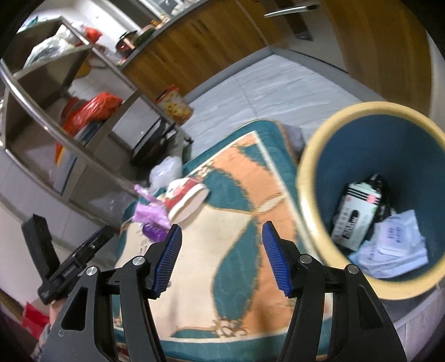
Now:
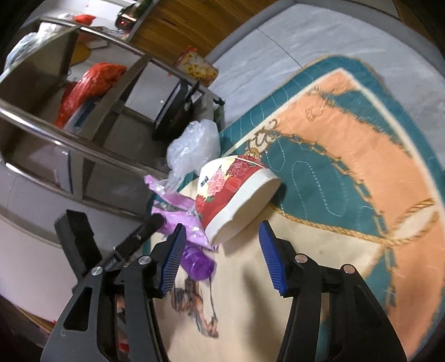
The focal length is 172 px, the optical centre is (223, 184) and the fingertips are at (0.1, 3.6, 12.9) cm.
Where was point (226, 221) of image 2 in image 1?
[179, 208]
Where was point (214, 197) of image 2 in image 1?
[175, 197]
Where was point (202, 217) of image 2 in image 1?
[167, 209]
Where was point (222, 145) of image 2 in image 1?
[183, 172]
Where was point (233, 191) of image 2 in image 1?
[184, 194]
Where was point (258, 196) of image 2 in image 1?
[196, 195]
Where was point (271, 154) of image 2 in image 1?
[208, 178]
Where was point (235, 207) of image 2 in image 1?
[184, 201]
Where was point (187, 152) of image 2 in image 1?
[163, 173]
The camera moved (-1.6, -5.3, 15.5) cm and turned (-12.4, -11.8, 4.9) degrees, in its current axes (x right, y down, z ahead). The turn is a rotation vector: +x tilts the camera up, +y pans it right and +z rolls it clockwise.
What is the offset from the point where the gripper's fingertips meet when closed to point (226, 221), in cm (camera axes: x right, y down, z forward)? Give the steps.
In image 1: (179, 208)
Lens distortion: small
With the camera's turn undone = (179, 208) rotated by (12.4, 11.8, -4.9) degrees = (216, 172)
Shift in y = 172 - 221 = -49 px
Pixels from centre = 172 - 184 = -12 px
Depth = (focal length × move down - pixels from centre × move ahead) / shift = (172 × (-5.3) - (-12) × 15.5) / (-49) = (-911.6 - (-186)) / (-49) = -725.6 / (-49) = 14.8 cm
Right of the camera = (x - centre x) × depth / focal length = (226 - 223) × 14.8 / 172 = 0.3 cm
Down from the camera = (y - centre y) × depth / focal length = (221 - 184) × 14.8 / 172 = 3.2 cm
From the fingertips = (right, down, depth) - fingertips = (0.3, 3.2, 14.8) - (0.1, 3.6, 12.9) = (0.2, -0.4, 1.9) cm
Would the fingertips close on that exact spot? no
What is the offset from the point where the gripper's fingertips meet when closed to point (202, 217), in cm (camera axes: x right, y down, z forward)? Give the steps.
In image 1: (167, 209)
Lens distortion: small
With the camera's turn undone = (167, 209) rotated by (12.4, 11.8, -4.9) degrees = (205, 174)
Shift in y = 174 - 217 = -43 px
Pixels from centre = 174 - 184 = -10 px
Depth = (focal length × move down - pixels from centre × move ahead) / shift = (172 × (-5.3) - (-10) × 15.5) / (-43) = (-911.6 - (-155)) / (-43) = -756.6 / (-43) = 17.6 cm
Right of the camera = (x - centre x) × depth / focal length = (202 - 223) × 17.6 / 172 = -2.1 cm
Down from the camera = (y - centre y) × depth / focal length = (217 - 184) × 17.6 / 172 = 3.4 cm
From the fingertips = (right, down, depth) - fingertips = (-2.1, 3.4, 17.6) - (0.1, 3.6, 12.9) = (-2.2, -0.2, 4.7) cm
Would the fingertips close on that exact spot? no
